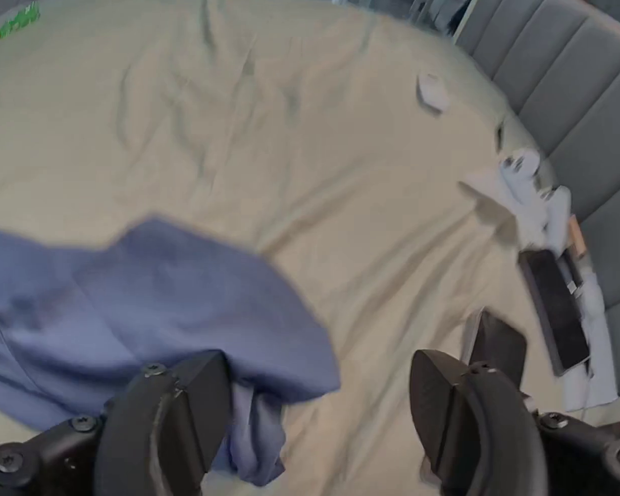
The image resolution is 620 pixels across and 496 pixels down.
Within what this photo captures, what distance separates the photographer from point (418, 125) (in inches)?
16.06

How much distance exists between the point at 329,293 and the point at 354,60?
1.578ft

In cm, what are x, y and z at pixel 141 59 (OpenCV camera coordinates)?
(-27.7, -29.7, 34.3)

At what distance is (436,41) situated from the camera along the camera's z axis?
2.498 ft

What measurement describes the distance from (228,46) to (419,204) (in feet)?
1.366

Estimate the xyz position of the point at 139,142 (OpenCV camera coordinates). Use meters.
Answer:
(-0.188, -0.112, 0.265)

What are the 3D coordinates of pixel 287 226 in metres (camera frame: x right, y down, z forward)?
(-0.021, -0.019, 0.259)

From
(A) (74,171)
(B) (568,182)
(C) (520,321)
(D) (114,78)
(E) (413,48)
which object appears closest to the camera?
(A) (74,171)

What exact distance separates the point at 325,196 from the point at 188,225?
0.137 m

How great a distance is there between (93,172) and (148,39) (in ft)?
1.138

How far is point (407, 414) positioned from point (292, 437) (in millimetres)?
93

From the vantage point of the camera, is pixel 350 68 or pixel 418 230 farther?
pixel 350 68

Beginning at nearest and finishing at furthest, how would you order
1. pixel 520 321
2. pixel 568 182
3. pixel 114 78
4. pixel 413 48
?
pixel 520 321
pixel 114 78
pixel 568 182
pixel 413 48

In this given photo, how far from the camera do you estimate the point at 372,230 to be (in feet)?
0.918

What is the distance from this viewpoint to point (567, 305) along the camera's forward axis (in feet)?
0.933

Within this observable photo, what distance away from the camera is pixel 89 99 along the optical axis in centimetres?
27.9

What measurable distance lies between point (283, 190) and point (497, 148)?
0.438m

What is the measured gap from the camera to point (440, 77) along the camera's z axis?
558mm

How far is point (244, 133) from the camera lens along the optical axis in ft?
1.002

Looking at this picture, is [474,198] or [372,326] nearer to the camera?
[372,326]

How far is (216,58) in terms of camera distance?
14.91 inches

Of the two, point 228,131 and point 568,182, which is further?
point 568,182

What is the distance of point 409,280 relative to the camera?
0.857 feet
